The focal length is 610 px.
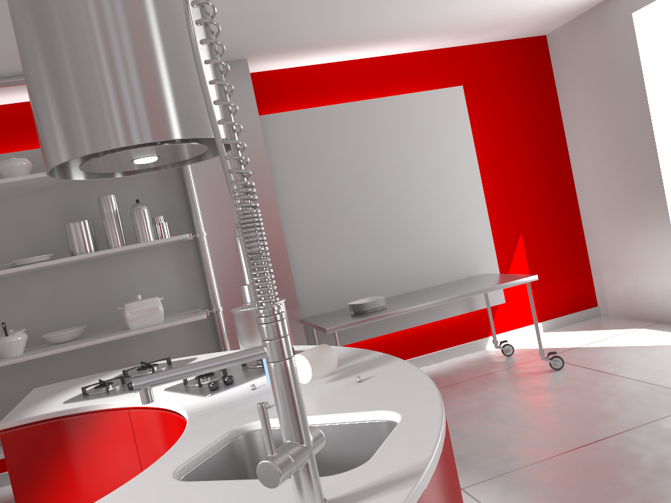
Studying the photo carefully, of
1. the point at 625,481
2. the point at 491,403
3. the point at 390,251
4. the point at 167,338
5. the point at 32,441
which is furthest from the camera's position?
the point at 390,251

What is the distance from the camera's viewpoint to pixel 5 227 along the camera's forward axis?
13.2 ft

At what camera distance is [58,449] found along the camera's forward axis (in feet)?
6.66

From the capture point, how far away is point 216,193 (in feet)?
14.2

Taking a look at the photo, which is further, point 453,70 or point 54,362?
point 453,70

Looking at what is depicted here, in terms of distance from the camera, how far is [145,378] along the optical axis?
835 mm

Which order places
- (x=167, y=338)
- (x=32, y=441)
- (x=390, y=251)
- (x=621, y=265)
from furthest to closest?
(x=621, y=265), (x=390, y=251), (x=167, y=338), (x=32, y=441)

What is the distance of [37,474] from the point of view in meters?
2.03

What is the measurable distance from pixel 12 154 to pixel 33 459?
266cm

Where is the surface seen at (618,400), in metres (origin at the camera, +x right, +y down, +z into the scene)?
(1.60, 0.84, 3.47)

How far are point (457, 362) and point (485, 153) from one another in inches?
71.2

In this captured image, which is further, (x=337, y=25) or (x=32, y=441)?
(x=337, y=25)

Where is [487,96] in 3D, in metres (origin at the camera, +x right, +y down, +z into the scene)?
(1.33, -1.35, 5.35)

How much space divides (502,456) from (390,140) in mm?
2583

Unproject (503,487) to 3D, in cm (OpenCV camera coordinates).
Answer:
(75, 105, 273)

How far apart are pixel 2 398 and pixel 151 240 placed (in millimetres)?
1472

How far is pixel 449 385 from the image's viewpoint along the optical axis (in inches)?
174

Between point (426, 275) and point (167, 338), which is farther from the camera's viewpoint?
point (426, 275)

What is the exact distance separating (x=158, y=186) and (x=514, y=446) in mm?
2843

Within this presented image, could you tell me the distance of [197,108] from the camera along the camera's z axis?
1.96m

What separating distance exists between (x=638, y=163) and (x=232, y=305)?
3321 mm

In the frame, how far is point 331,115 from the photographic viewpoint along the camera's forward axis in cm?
464

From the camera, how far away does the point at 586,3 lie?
4.79 metres
